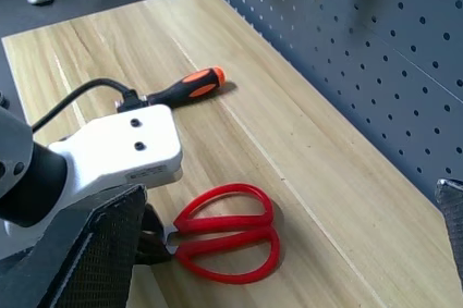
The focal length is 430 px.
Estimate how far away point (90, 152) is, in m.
0.249
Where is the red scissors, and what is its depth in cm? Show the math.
Position in the image: (252, 229)
Edge pixels: (167, 248), (272, 226)
Size in the image = √((272 - 167)² + (248 - 226)²) = 107 px
Real size ≈ 8.8 cm
Depth = focal length × real size / size in the image = 430 × 8.8 / 107 = 35.4 cm
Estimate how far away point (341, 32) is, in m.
0.427
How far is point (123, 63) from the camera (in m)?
0.519
